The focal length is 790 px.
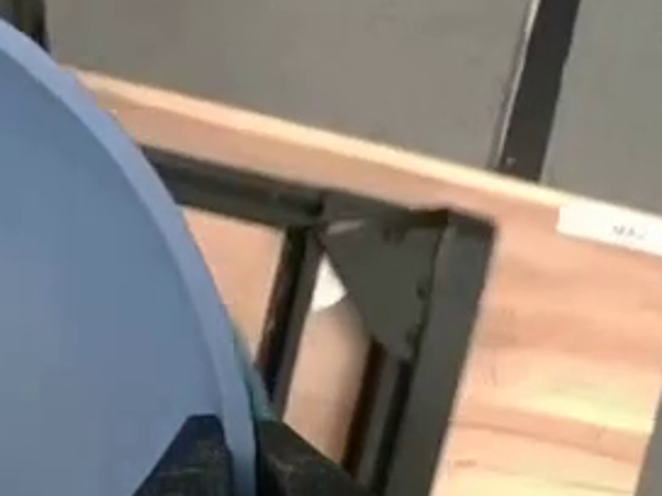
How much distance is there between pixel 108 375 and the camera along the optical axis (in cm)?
12.5

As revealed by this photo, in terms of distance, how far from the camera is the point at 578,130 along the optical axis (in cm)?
124.3

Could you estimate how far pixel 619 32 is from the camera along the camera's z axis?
4.157 feet

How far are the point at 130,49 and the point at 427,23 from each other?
43.3 cm

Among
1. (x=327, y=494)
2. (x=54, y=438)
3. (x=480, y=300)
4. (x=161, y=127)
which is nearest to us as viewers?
(x=327, y=494)

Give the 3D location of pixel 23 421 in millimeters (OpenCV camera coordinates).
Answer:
(-55, 31, 131)

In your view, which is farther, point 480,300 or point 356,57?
point 356,57

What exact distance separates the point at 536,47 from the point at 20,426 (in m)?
1.202

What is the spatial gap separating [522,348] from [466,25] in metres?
0.945

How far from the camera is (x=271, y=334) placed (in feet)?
1.077

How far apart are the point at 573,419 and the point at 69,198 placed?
1.030 feet

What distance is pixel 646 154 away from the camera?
127.5 centimetres

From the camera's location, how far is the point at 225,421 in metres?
0.095

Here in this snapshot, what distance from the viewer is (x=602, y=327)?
1.261ft

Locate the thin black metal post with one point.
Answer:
[422, 351]

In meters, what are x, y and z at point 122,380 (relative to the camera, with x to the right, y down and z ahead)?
(-0.034, 0.022, 0.124)

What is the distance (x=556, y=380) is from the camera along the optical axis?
14.86 inches

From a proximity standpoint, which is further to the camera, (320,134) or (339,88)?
(339,88)
